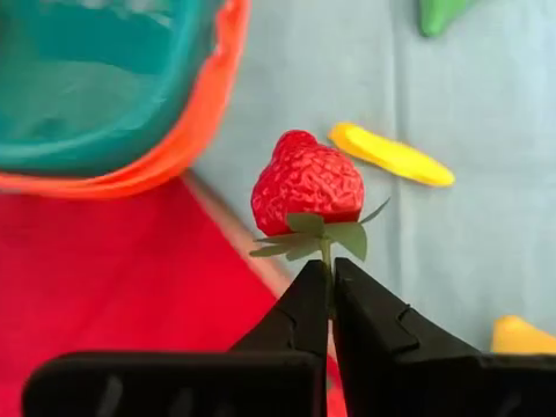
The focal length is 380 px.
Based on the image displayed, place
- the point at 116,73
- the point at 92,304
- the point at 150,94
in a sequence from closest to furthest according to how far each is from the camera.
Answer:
the point at 150,94 < the point at 92,304 < the point at 116,73

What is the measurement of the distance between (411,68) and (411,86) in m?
0.011

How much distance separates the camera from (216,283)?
0.181 m

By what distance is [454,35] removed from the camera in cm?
22.3

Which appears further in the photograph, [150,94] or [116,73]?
[116,73]

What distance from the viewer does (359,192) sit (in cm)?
10.8

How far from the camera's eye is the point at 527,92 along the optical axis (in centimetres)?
21.7

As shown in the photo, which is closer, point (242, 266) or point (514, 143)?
point (242, 266)

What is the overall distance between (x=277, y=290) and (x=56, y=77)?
0.165 metres

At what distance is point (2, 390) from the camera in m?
0.167

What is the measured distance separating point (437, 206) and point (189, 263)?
0.430ft

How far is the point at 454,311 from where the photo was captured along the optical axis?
0.185 metres

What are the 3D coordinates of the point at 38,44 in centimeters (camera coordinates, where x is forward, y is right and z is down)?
(20.7, -13.1, -9.0)

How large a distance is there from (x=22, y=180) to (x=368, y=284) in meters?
0.091

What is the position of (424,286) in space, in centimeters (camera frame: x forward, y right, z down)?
(18.7, 7.4, 3.9)

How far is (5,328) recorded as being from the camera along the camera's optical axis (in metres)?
0.173

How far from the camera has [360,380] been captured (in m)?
0.065

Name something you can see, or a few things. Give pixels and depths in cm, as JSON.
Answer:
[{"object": "strawberry", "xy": [306, 188], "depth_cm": 10.5}]
